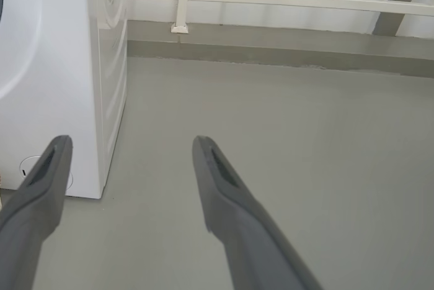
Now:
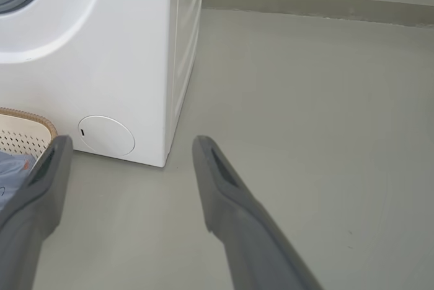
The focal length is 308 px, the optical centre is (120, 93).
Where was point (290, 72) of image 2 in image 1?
[205, 109]
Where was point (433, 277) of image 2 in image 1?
[319, 267]
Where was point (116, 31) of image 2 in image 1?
[50, 82]
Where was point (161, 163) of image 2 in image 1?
[98, 195]
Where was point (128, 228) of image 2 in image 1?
[68, 257]
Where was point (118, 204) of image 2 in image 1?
[59, 237]
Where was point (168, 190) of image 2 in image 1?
[104, 219]
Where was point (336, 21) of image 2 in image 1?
[240, 65]
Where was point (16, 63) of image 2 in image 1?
out of view
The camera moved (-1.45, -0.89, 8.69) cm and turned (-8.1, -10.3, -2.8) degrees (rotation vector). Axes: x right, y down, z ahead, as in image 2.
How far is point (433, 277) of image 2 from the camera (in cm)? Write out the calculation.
Same point in image 1: (319, 267)
Lens distortion: too large to triangulate
Depth by eye ≈ 38.8 cm
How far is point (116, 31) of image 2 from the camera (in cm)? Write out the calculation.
Same point in image 1: (50, 82)
Lens distortion: small
Without the rotation = (50, 82) rotated by (8.1, 10.3, 2.8) degrees = (108, 37)
Parallax in x = 108 - 116 = -8 px, too small to triangulate
Depth by eye ≈ 39.0 cm
